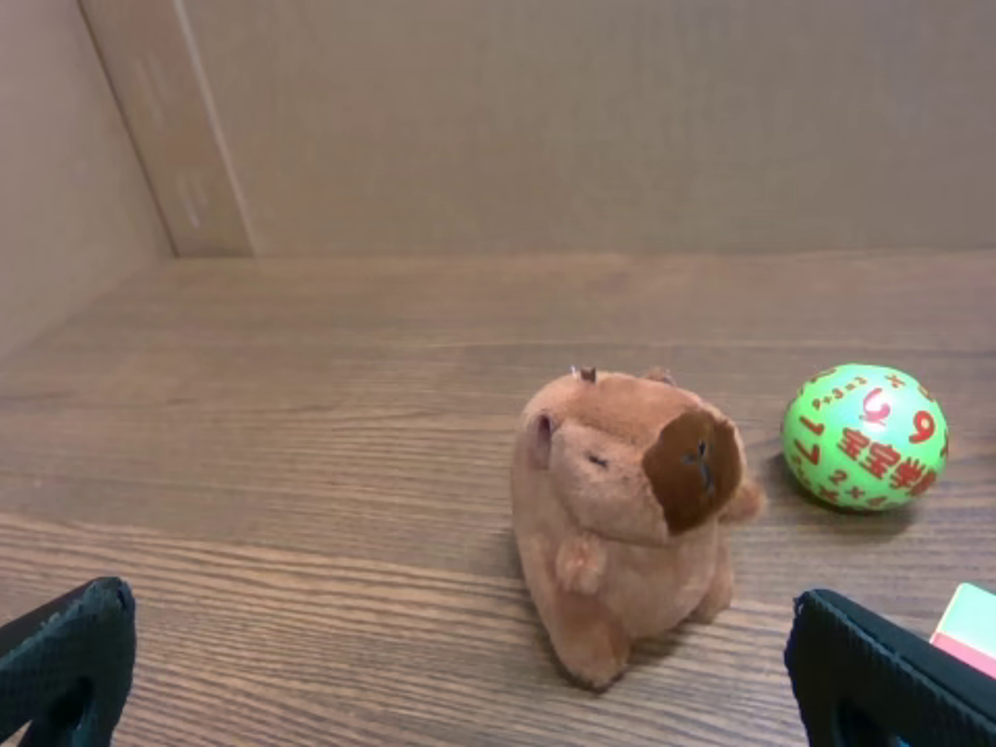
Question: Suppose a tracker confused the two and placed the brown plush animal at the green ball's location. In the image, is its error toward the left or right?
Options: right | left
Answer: right

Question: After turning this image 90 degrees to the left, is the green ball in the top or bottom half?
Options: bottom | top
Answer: top

